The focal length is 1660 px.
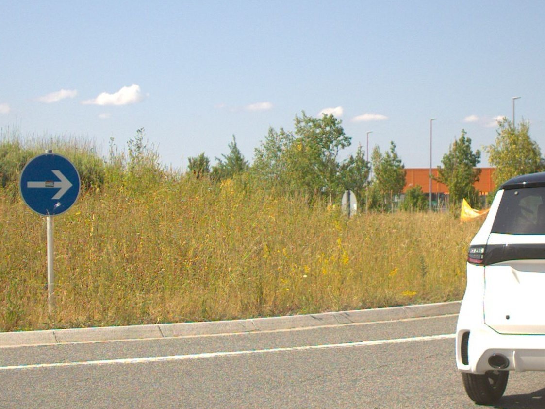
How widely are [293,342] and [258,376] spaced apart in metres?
2.36

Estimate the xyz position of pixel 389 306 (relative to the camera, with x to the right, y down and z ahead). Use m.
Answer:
(1.18, 1.02, 16.81)

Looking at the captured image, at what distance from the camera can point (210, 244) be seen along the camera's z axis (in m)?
20.4

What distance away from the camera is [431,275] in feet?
60.3

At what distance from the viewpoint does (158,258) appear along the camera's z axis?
18319mm

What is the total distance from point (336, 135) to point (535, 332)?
6880cm

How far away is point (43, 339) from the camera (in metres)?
14.0

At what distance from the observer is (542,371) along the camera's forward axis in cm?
972

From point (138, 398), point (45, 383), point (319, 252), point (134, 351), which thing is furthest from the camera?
point (319, 252)

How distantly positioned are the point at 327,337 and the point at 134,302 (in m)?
2.02

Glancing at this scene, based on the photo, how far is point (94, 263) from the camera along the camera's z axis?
17198mm

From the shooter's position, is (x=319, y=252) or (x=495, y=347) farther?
(x=319, y=252)

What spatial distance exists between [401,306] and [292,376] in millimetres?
4958

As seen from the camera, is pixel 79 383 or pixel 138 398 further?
pixel 79 383

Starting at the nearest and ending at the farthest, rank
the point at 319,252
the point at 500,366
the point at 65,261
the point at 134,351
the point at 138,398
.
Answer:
the point at 500,366, the point at 138,398, the point at 134,351, the point at 65,261, the point at 319,252

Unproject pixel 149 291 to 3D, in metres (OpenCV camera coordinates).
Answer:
(-1.29, 0.90, 17.41)

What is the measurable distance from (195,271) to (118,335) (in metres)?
3.48

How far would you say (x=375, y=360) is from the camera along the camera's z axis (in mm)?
12948

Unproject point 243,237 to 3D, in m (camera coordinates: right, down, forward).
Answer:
(-0.36, 0.40, 20.24)

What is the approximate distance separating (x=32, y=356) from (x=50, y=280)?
4.05 metres

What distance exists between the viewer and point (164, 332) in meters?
14.6

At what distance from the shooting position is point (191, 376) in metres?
12.0

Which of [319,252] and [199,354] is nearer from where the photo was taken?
[199,354]
